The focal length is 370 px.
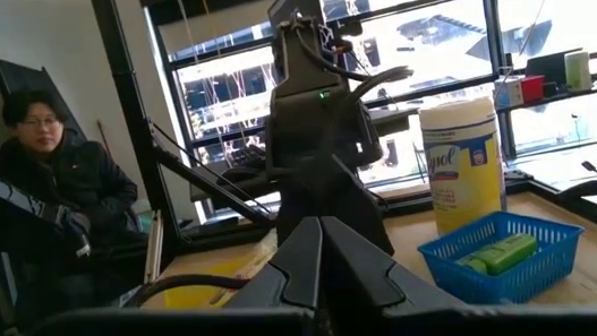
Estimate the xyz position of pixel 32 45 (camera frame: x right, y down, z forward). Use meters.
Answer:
(-2.053, -0.942, 2.731)

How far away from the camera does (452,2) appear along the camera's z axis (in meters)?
3.27

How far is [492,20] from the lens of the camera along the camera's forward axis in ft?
10.70

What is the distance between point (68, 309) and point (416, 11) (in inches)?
132.77

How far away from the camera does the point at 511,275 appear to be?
1.244 feet

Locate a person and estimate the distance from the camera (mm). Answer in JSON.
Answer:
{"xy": [45, 178], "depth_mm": 1509}

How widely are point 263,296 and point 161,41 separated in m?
3.82

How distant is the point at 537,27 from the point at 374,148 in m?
3.79

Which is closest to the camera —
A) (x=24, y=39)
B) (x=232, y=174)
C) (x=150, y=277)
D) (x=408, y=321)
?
(x=408, y=321)

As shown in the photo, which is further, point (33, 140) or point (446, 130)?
point (33, 140)

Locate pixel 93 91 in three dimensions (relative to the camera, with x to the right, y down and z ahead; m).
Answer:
(-1.856, -0.697, 3.237)

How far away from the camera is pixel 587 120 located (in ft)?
10.42

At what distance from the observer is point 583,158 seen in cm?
305.6

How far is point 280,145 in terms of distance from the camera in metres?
0.28

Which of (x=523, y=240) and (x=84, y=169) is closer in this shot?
(x=523, y=240)

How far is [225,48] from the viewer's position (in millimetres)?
3419

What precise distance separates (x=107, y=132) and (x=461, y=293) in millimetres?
3526

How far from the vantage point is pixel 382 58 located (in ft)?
11.23
